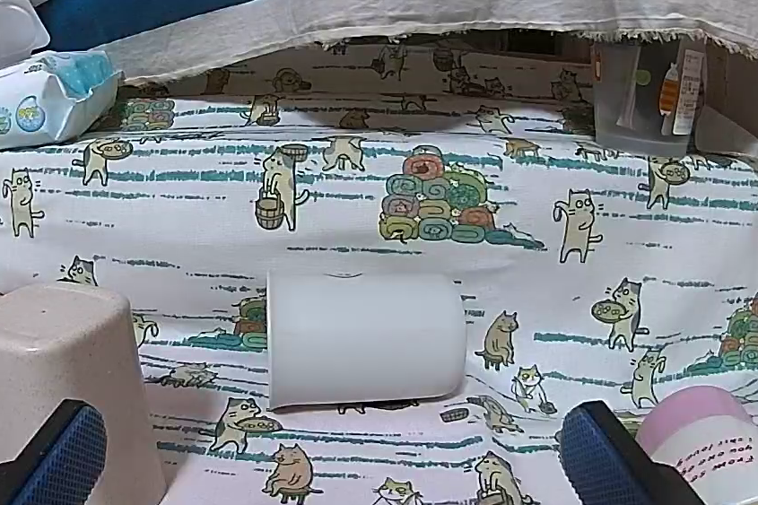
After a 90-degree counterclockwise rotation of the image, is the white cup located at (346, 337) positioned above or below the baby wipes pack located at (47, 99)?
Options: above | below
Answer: above
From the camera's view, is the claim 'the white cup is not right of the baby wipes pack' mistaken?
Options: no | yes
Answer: yes
